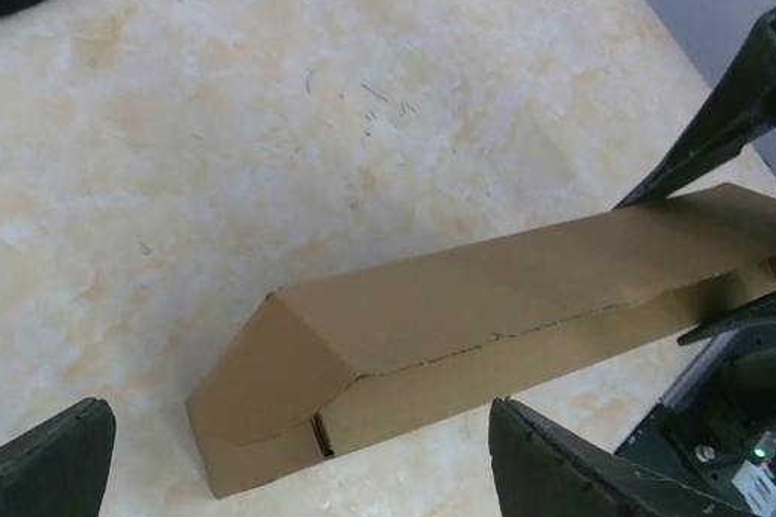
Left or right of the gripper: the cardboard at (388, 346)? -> right
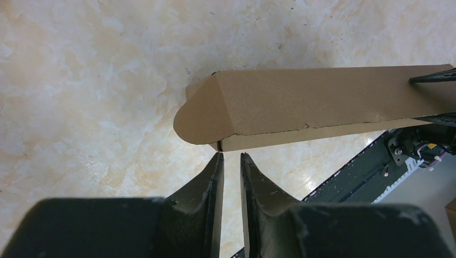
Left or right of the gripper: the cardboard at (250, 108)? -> right
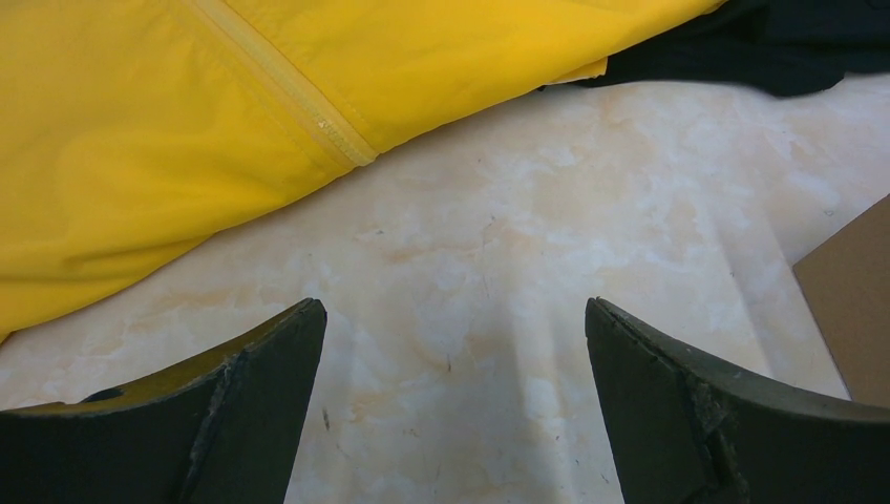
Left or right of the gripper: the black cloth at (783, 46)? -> right
